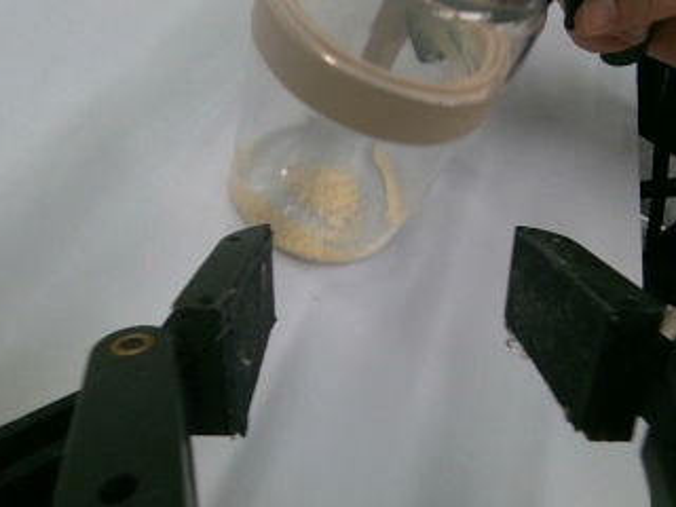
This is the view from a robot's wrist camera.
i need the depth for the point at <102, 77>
20.5 cm
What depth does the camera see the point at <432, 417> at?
17.3 cm
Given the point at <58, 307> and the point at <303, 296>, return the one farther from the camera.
the point at <303, 296>
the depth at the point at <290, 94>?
12.8 cm
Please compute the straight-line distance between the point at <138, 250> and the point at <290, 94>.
8.7 cm
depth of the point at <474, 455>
17.0 cm
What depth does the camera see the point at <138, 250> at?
17.2 cm
